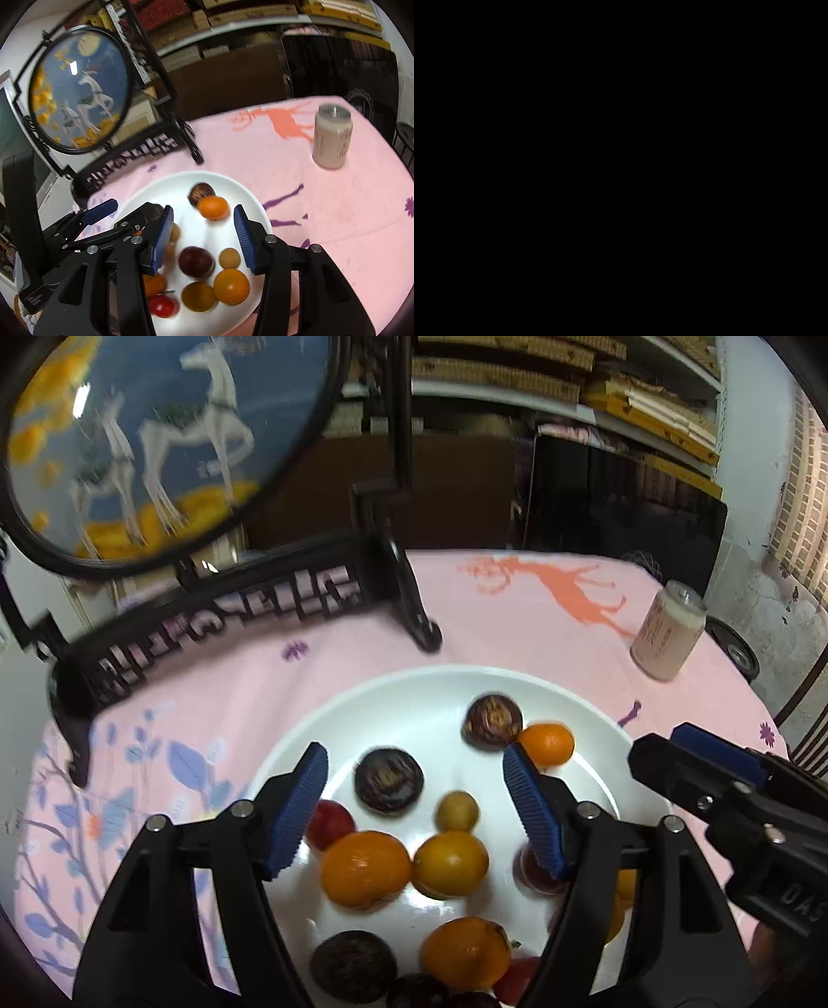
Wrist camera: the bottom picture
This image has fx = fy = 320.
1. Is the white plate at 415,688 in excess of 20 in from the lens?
No
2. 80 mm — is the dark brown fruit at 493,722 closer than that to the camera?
No
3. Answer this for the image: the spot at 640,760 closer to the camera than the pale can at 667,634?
Yes
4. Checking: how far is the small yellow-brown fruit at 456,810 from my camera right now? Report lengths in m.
0.159
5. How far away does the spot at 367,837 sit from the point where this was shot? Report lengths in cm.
12.6
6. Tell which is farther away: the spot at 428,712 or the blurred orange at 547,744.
spot at 428,712
